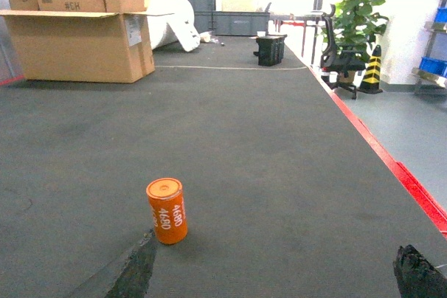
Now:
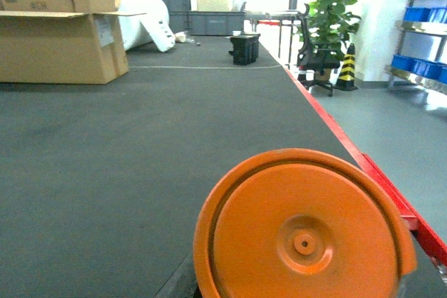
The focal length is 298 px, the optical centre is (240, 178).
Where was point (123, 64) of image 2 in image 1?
[150, 63]
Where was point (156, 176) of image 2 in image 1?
[183, 178]
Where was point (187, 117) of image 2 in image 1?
[214, 118]
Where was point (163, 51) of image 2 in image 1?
[188, 51]
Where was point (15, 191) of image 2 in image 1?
[47, 188]
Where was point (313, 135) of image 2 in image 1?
[343, 140]
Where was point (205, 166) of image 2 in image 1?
[233, 169]
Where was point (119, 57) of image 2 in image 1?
[146, 56]
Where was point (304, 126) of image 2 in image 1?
[333, 131]
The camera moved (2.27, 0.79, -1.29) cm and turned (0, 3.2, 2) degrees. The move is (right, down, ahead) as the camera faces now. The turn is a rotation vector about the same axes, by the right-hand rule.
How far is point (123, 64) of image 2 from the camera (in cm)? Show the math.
In image 1: (150, 63)
Lens distortion: small
Without the rotation = (150, 63) rotated by (0, -3.2, -2) degrees = (127, 64)
Shift in x = 127 - 123 = 4 px, too small to triangulate
Depth ~ 130.2 cm
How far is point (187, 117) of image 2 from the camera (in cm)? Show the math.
In image 1: (214, 118)
Lens distortion: small
Without the rotation = (214, 118) rotated by (0, -3.2, -2) degrees = (195, 119)
Shift in x = 195 - 187 = 8 px, too small to triangulate
Depth ~ 84.9 cm
